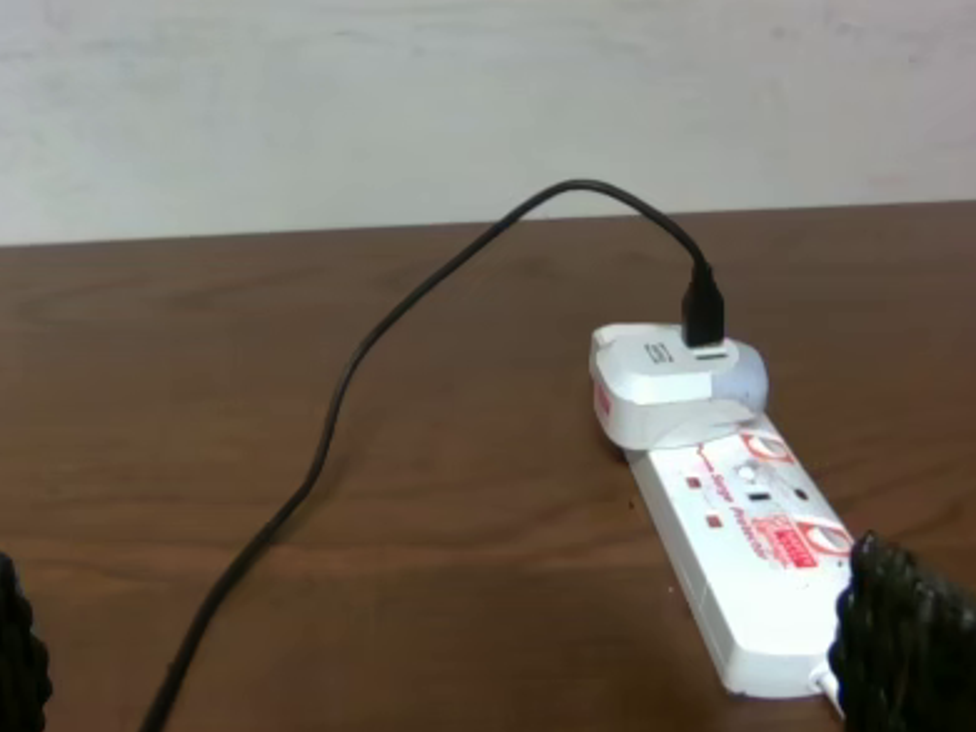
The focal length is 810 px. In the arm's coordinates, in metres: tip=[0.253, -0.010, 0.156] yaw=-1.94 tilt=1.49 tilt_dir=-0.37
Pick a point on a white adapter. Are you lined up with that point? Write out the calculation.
White adapter: at (755, 535)
Going straight down, the gripper lands: below the picture
Offset right in the picture: about 0.115 m
Offset up in the picture: about 0.160 m
Picture right, in the arm's axes = (cos(yaw), sin(yaw)) = (cos(-1.94), sin(-1.94)) = (-0.361, -0.933)
Picture up, in the arm's axes = (-sin(yaw), cos(yaw)) = (0.933, -0.361)
Move = offset right * picture right + offset up * picture up = 0.115 * (-0.361, -0.933) + 0.160 * (0.933, -0.361) = (0.108, -0.165) m
Goal = tip + move = (0.253, -0.010) + (0.108, -0.165) = (0.361, -0.175) m
Length of the move = sqrt(0.108^2 + (-0.165)^2) = 0.197 m
Lined up (within 0.02 m)? 0.197 >= 0.02, so no
